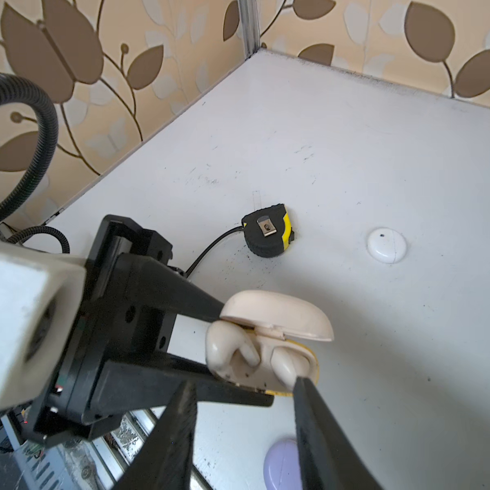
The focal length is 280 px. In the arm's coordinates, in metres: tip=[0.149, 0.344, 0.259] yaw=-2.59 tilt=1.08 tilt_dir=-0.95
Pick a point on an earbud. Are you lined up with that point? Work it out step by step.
Earbud: at (290, 366)
Going straight down, the gripper lands at: (256, 408)
Error right in the picture ≈ 0.018 m
Error up in the picture ≈ 0.015 m
Picture right, in the arm's axes = (cos(yaw), sin(yaw)) = (cos(-2.59), sin(-2.59)) = (-0.852, -0.524)
Picture up, in the arm's axes = (-sin(yaw), cos(yaw)) = (0.524, -0.852)
Move = error right × picture right + error up × picture up = 0.018 × (-0.852, -0.524) + 0.015 × (0.524, -0.852) = (-0.007, -0.022) m
New position = tip + move = (0.149, 0.344) + (-0.007, -0.022) = (0.142, 0.322) m
Distance to move = √((-0.007)² + (-0.022)²) = 0.023 m
Lined up (within 0.02 m)? 0.023 ≥ 0.02, so no
